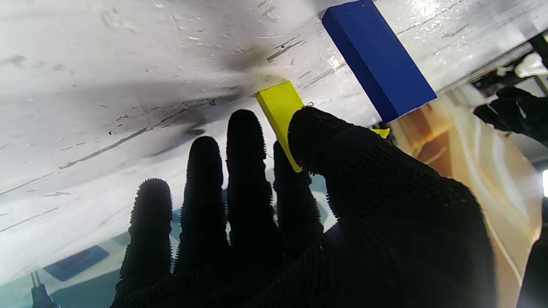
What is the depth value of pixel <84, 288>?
Somewhere near 42.9 cm.

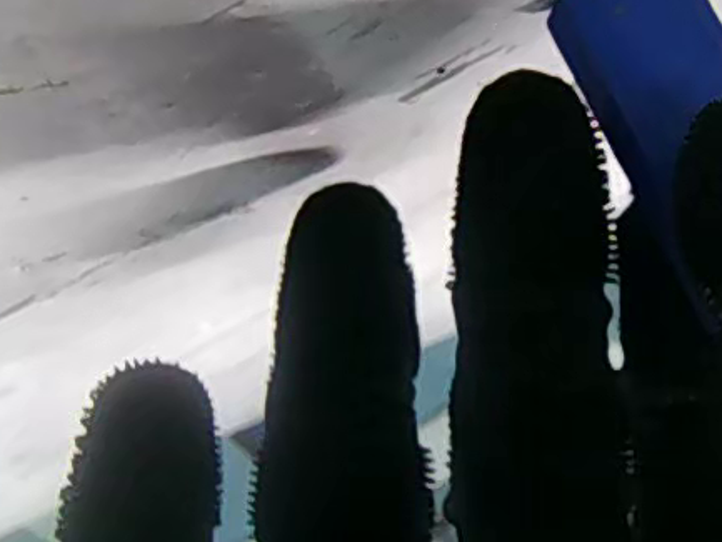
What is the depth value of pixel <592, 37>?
Somewhere near 10.6 cm.

